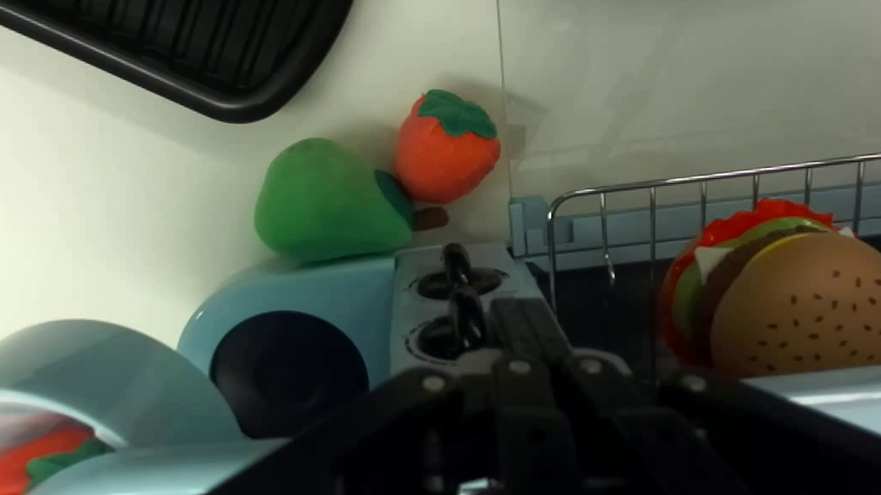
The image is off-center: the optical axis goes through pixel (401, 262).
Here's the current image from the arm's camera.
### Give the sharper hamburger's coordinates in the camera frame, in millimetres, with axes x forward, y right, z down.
[208, 129, 14]

